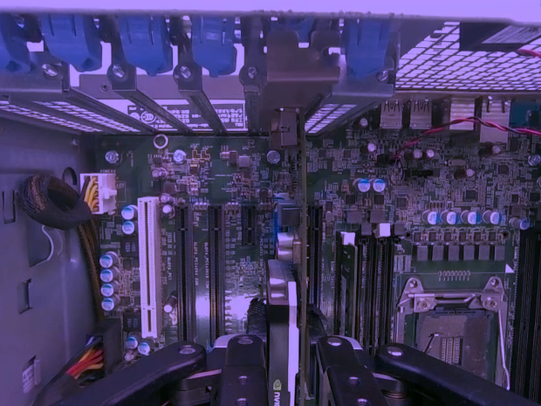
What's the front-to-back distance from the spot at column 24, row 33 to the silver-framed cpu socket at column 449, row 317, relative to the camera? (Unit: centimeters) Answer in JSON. {"answer_cm": 13.2}
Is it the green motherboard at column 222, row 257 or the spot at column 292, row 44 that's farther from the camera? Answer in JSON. {"answer": "green motherboard at column 222, row 257"}
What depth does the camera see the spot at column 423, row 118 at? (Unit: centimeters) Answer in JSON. {"answer_cm": 20.5}
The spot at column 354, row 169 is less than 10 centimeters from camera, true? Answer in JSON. {"answer": false}
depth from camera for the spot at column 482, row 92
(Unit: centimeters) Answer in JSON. {"answer_cm": 18.5}
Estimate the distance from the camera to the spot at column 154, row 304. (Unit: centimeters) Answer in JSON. {"answer_cm": 20.8}
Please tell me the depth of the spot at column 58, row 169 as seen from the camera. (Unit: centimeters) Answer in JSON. {"answer_cm": 18.4}
